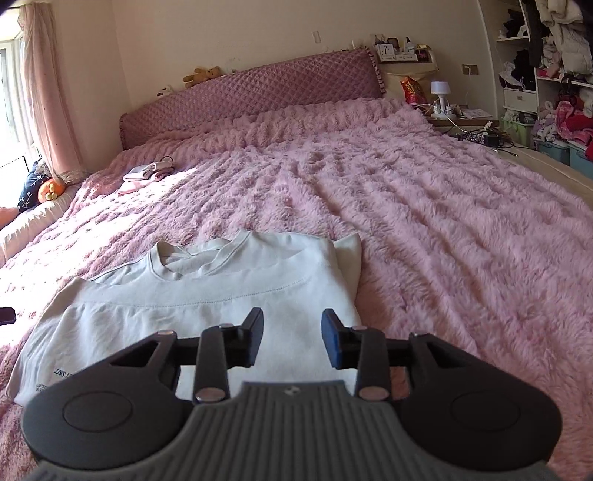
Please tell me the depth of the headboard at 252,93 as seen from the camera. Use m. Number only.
1.7
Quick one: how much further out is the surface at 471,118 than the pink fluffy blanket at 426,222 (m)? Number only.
0.6
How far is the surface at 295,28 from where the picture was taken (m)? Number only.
1.6
